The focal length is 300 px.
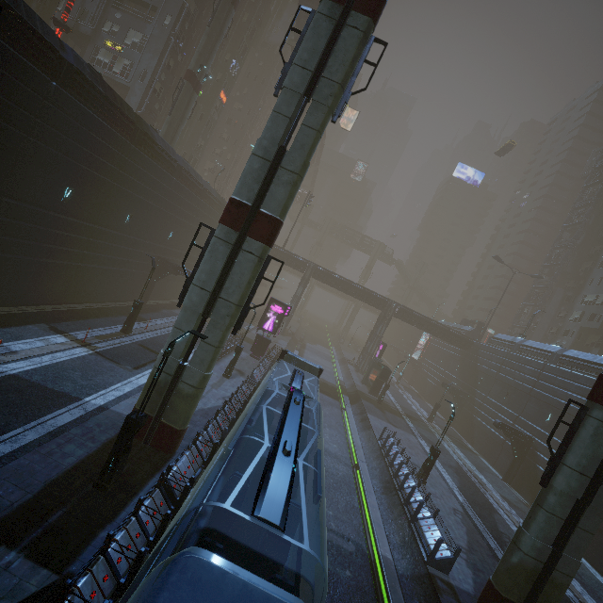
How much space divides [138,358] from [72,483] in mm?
10097

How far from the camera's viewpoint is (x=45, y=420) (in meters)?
10.8

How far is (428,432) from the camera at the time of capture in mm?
32094

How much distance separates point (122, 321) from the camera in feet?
74.9

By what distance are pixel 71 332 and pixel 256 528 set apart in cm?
1704

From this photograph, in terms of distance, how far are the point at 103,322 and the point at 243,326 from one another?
2035cm

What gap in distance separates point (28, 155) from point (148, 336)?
12.5m

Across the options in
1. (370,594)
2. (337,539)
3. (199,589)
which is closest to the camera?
(199,589)

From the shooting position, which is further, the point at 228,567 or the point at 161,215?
the point at 161,215

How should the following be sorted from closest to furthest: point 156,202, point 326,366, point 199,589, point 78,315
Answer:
point 199,589
point 78,315
point 156,202
point 326,366

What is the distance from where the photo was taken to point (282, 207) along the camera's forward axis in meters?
11.3

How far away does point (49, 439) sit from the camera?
400 inches

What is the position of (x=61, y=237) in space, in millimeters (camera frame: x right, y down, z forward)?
(-14577, -3866, 18328)

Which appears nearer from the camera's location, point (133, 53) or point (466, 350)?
point (133, 53)

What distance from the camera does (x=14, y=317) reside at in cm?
1639

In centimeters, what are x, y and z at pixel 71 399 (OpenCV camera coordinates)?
(-948, 405, 1241)

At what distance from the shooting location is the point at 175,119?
2936cm

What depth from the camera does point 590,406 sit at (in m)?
11.2

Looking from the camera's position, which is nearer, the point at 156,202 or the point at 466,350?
the point at 156,202

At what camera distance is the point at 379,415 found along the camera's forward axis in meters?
29.9

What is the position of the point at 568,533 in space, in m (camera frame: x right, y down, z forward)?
(9.67, 8.41, 10.91)

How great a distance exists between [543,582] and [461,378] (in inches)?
1410

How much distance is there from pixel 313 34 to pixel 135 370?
17793 mm
